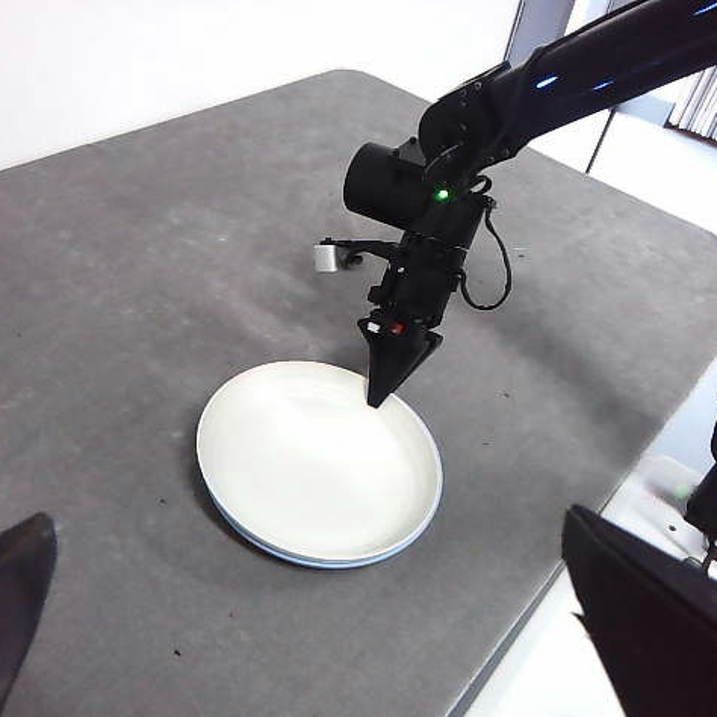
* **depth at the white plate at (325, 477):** 0.575 m
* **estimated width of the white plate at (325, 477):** 0.198 m
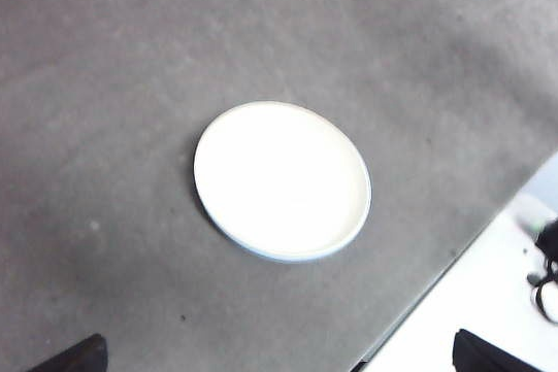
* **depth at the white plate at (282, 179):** 0.553 m
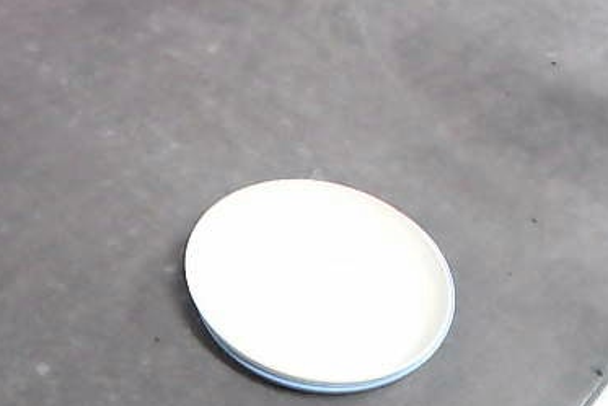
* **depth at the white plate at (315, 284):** 0.580 m
